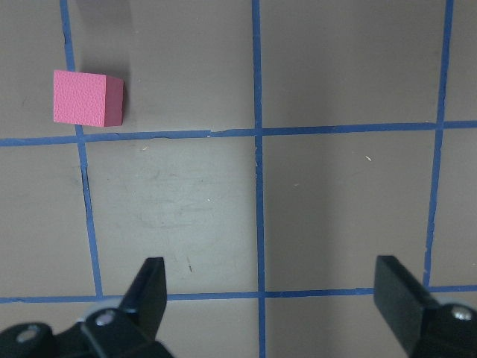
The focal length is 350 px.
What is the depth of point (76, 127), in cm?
46.6
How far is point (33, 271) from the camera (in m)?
0.509
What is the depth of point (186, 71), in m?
0.450
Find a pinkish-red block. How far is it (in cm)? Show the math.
Location: (86, 98)
Edges: (85, 125), (90, 74)
Size in pixels = √((90 − 85)² + (125 − 74)²) = 51 px
Actual size ≈ 5.8 cm
Depth = focal length × actual size ÷ size in pixels = 350 × 5.8 ÷ 51 = 39.8 cm
